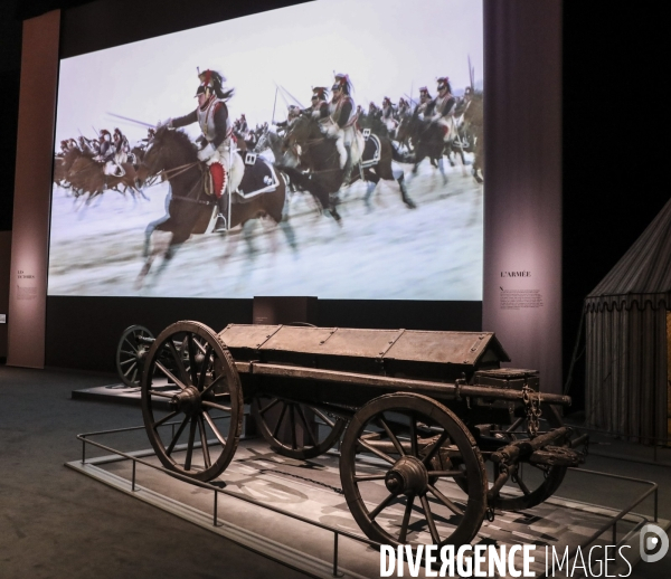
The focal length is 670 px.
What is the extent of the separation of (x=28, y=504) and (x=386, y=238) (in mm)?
5392

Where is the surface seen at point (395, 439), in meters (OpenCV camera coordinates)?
(0.30, 0.75, 3.36)

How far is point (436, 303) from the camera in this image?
826cm

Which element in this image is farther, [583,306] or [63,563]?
[583,306]

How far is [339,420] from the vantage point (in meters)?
5.15

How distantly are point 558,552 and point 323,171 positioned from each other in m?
6.62

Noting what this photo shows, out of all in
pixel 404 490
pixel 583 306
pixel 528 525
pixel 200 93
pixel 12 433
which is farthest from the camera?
pixel 200 93

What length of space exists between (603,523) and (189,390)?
2.70 m

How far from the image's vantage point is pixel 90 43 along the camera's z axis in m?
12.2

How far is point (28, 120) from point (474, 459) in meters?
12.6

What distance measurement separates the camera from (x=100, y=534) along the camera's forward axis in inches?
146

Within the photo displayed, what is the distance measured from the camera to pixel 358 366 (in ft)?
12.6

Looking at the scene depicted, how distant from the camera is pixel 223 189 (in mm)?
10211

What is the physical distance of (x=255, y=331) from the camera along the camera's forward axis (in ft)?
15.2

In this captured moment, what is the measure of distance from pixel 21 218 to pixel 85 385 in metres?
4.12

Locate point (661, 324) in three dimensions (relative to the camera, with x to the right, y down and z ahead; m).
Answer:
(3.11, 0.34, 6.41)

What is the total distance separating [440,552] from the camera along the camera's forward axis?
3105 mm

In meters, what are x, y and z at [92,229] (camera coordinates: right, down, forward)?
(-4.26, -1.05, 11.74)

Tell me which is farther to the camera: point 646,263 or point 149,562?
point 646,263

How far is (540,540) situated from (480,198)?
513cm

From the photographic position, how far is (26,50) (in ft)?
43.2

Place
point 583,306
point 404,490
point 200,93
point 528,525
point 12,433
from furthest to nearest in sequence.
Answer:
point 200,93, point 583,306, point 12,433, point 528,525, point 404,490

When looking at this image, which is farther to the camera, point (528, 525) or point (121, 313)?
point (121, 313)
